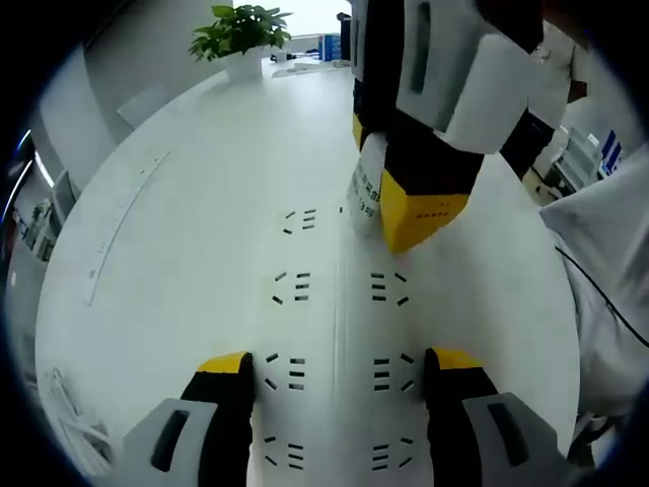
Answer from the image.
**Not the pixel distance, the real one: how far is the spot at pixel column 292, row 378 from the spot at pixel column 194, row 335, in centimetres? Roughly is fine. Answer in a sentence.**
As the crow flies, the spot at pixel column 292, row 378 to the spot at pixel column 194, row 335 is 9 cm.

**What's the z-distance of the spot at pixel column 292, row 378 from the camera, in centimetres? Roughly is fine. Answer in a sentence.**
The spot at pixel column 292, row 378 is at a depth of 9 cm.

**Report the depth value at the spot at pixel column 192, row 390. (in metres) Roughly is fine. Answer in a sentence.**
The spot at pixel column 192, row 390 appears at a camera distance of 0.06 m.

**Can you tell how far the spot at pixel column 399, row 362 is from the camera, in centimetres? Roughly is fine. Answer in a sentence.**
Along the camera's viewing axis, the spot at pixel column 399, row 362 is 9 cm out.

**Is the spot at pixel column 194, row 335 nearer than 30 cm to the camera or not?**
Yes.

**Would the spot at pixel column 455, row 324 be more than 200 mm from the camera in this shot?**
No.

